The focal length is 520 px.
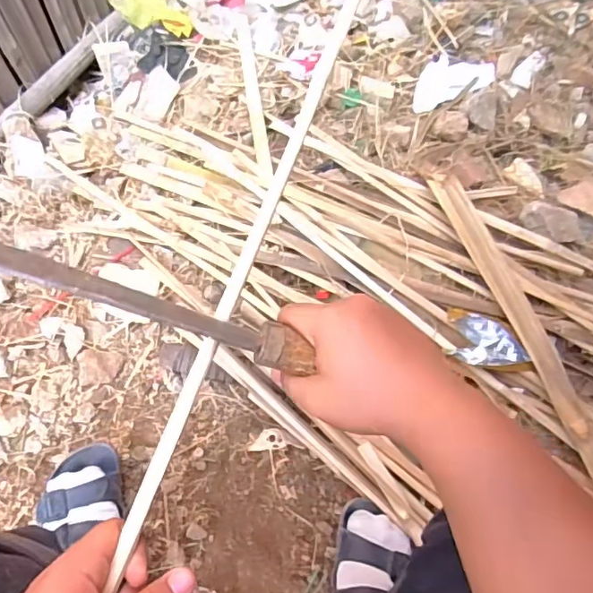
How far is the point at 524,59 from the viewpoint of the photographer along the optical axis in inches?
43.23

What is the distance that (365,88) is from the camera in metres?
1.069

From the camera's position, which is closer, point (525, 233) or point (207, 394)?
point (207, 394)

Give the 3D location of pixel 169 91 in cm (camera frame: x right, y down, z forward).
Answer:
(-25.9, -41.6, 107.6)

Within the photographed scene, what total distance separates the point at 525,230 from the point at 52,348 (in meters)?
0.802

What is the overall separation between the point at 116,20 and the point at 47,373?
31.16 inches

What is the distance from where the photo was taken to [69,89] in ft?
3.571

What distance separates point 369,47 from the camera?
1146mm

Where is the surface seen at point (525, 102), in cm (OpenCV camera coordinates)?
(45.7, -38.7, 107.8)

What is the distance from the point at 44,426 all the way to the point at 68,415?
3.7 centimetres

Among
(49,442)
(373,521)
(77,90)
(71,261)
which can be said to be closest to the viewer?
(373,521)

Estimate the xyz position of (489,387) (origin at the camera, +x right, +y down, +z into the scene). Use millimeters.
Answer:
(286, 135, 779)

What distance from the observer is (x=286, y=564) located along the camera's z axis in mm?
707

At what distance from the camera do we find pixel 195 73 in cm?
110.4

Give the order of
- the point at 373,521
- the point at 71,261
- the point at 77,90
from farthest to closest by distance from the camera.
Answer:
the point at 77,90
the point at 71,261
the point at 373,521

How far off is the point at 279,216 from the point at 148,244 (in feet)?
0.765

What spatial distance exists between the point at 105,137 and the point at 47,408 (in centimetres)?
53.8

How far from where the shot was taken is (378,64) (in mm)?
1119

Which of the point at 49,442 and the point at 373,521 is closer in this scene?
the point at 373,521

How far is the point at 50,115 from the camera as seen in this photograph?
3.402ft

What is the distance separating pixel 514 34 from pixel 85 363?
1106 millimetres

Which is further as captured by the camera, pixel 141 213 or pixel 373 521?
pixel 141 213

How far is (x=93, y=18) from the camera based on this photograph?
111.1 centimetres
